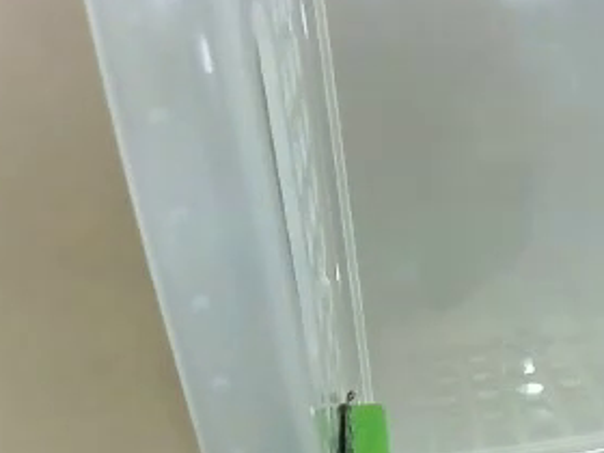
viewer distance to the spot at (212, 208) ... 8.2 cm
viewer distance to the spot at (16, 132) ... 20.1 cm
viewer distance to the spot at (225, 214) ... 8.3 cm
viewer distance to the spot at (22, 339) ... 23.0 cm
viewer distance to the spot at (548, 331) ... 20.9 cm
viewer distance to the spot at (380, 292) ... 20.6 cm
